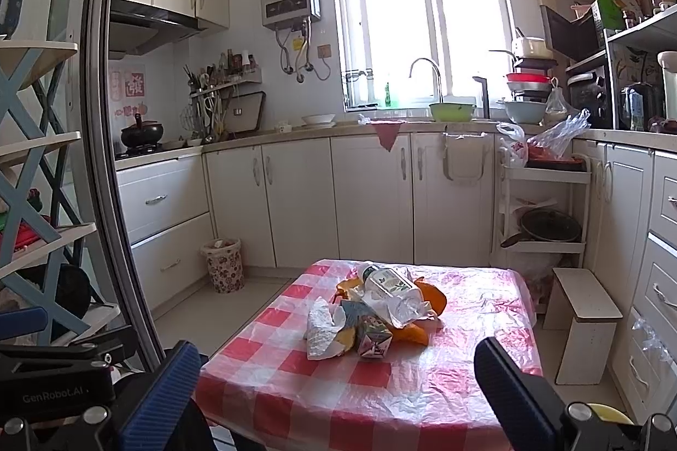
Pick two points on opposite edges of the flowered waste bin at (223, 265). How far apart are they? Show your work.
Physical span ≈ 19.3 cm
Opposite edges: (206, 267), (242, 264)
Span in the image = √((242 - 206)² + (267 - 264)²) = 36 px
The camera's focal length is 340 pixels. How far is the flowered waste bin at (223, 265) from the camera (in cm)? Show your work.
Distance = focal length × physical span / span in the image = 340 × 19.3 / 36 = 182.3 cm
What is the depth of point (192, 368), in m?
0.104
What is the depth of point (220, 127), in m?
2.010
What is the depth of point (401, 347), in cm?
50.2
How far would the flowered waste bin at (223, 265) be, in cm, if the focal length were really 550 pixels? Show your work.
Distance = focal length × physical span / span in the image = 550 × 19.3 / 36 = 294.9 cm
